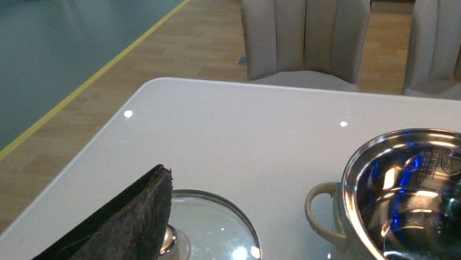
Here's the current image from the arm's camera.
The gripper's vertical error to the pot @ (x=407, y=255), expressed in its own frame, is 303 millimetres down.
The TCP must translate sideways to align with the pot @ (x=407, y=255), by 138 millimetres to the right.
The gripper's remaining advance to be level with the pot @ (x=407, y=255) is 202 millimetres.
